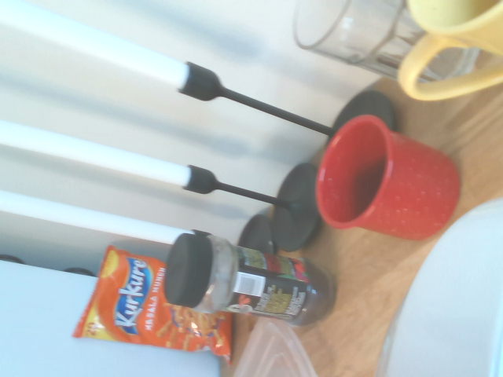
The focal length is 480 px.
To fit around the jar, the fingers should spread 5.5 centimetres.
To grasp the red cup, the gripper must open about 7.0 centimetres.
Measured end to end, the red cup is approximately 10.4 centimetres.
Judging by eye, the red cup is 31.5 centimetres from the camera.
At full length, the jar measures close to 15.8 centimetres.
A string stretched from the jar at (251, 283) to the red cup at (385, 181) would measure 15.8 centimetres.
